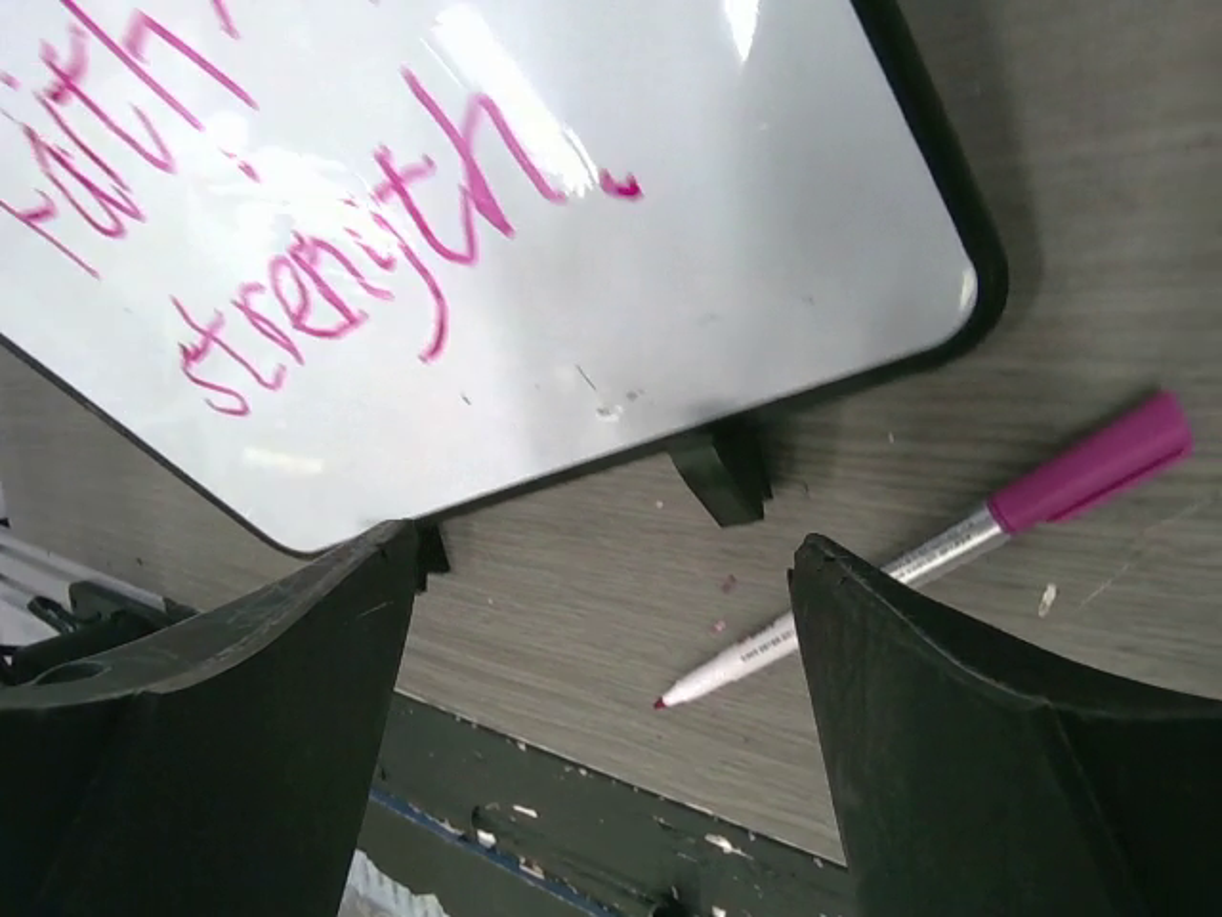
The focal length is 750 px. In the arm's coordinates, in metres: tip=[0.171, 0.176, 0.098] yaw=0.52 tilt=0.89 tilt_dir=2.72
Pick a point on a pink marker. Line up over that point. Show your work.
Pink marker: at (1148, 440)
Spot straight below the gripper: (730, 495)
Offset right in the image ≈ 0.088 m
Offset up in the image ≈ 0.020 m
Image right, in the arm's axes = (cos(yaw), sin(yaw)) = (cos(0.52), sin(0.52)) = (0.868, 0.497)
Image up, in the arm's axes = (-sin(yaw), cos(yaw)) = (-0.497, 0.868)
Move = offset right × image right + offset up × image up = 0.088 × (0.868, 0.497) + 0.020 × (-0.497, 0.868) = (0.066, 0.061) m
Goal = tip + move = (0.171, 0.176) + (0.066, 0.061) = (0.237, 0.237) m
Length of the move = √(0.066² + 0.061²) = 0.090 m
Lined up before the move (within 0.02 m)? 0.090 ≥ 0.02, so no
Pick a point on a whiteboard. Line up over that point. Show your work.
Whiteboard: at (388, 258)
Spot straight below the gripper: (730, 495)
Offset right in the image ≈ -0.072 m
Offset up in the image ≈ 0.058 m
Image right, in the arm's axes = (cos(yaw), sin(yaw)) = (cos(0.52), sin(0.52)) = (0.868, 0.497)
Image up, in the arm's axes = (-sin(yaw), cos(yaw)) = (-0.497, 0.868)
Move = offset right × image right + offset up × image up = -0.072 × (0.868, 0.497) + 0.058 × (-0.497, 0.868) = (-0.091, 0.015) m
Goal = tip + move = (0.171, 0.176) + (-0.091, 0.015) = (0.080, 0.191) m
Length of the move = √((-0.091)² + 0.015²) = 0.092 m
Lined up before the move (within 0.02 m)? 0.092 ≥ 0.02, so no
